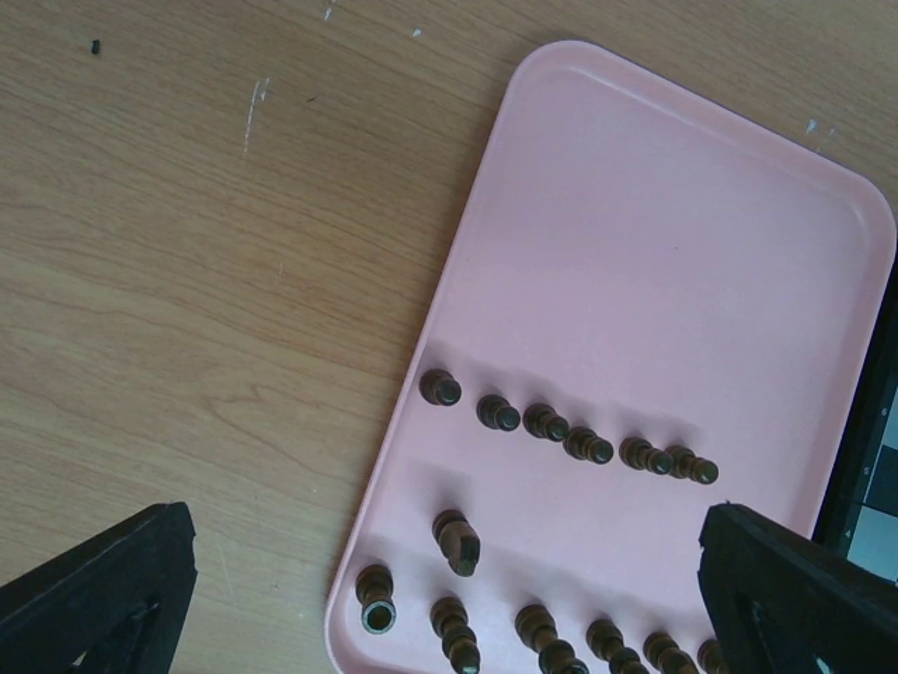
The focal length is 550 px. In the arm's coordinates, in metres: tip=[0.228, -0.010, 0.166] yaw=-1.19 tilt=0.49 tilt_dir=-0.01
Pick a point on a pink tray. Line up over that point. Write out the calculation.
Pink tray: at (665, 273)
Going straight down, the gripper lands at: (380, 421)
Error right in the image ≈ 0.140 m
Error up in the image ≈ 0.071 m
Image right, in the arm's axes = (cos(yaw), sin(yaw)) = (cos(-1.19), sin(-1.19)) = (0.372, -0.928)
Image up, in the arm's axes = (-sin(yaw), cos(yaw)) = (0.928, 0.372)
Move = error right × image right + error up × image up = 0.140 × (0.372, -0.928) + 0.071 × (0.928, 0.372) = (0.118, -0.104) m
New position = tip + move = (0.228, -0.010) + (0.118, -0.104) = (0.346, -0.114) m
Distance to move = √(0.118² + (-0.104)²) = 0.157 m
Already lined up (within 0.02 m)? 0.157 ≥ 0.02, so no
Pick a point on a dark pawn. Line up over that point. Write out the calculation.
Dark pawn: at (441, 389)
Going straight down, the gripper lands at: (380, 421)
Error right in the image ≈ 0.024 m
Error up in the image ≈ 0.016 m
Image right, in the arm's axes = (cos(yaw), sin(yaw)) = (cos(-1.19), sin(-1.19)) = (0.372, -0.928)
Image up, in the arm's axes = (-sin(yaw), cos(yaw)) = (0.928, 0.372)
Move = error right × image right + error up × image up = 0.024 × (0.372, -0.928) + 0.016 × (0.928, 0.372) = (0.024, -0.016) m
New position = tip + move = (0.228, -0.010) + (0.024, -0.016) = (0.252, -0.026) m
Distance to move = √(0.024² + (-0.016)²) = 0.029 m
Already lined up (within 0.02 m)? 0.029 ≥ 0.02, so no
